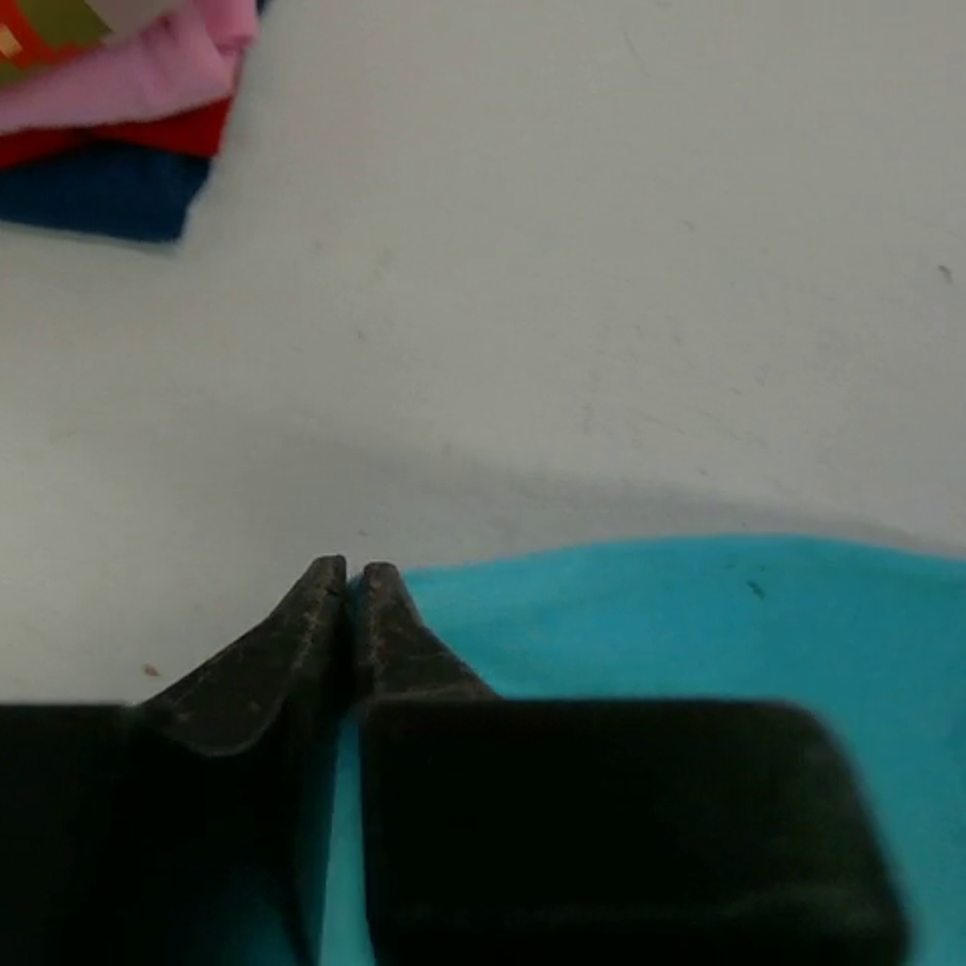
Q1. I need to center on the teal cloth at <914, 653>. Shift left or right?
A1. right

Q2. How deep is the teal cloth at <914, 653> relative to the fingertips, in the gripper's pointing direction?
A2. 7.3 centimeters

